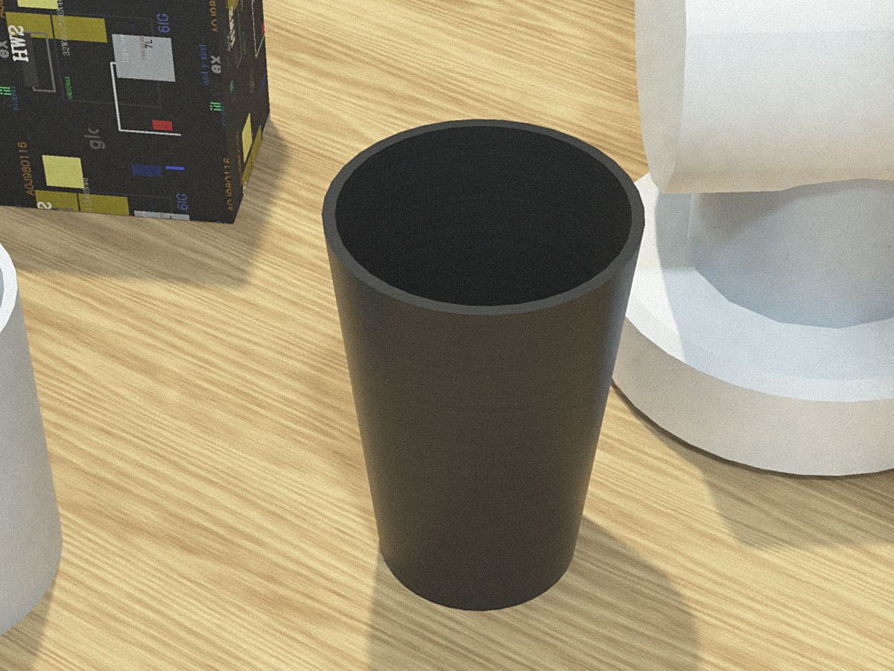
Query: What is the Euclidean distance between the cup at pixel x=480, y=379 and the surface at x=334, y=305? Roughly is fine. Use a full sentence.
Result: The distance from the cup at pixel x=480, y=379 to the surface at x=334, y=305 is 16 cm.
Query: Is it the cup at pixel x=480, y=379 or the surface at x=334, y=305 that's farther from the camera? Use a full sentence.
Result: From the camera's viewpoint, the farther of the cup at pixel x=480, y=379 and the surface at x=334, y=305 is the surface at x=334, y=305.
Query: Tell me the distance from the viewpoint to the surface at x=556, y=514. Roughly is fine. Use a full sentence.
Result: The image puts the surface at x=556, y=514 at a depth of 49 cm.
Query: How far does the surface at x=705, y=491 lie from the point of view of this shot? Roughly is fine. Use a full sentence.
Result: The z-distance from the camera to the surface at x=705, y=491 is 54 cm.
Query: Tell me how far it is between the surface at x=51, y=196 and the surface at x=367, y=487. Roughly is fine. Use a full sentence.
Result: In the real scene, the surface at x=51, y=196 and the surface at x=367, y=487 are separated by 16 cm, point to point.
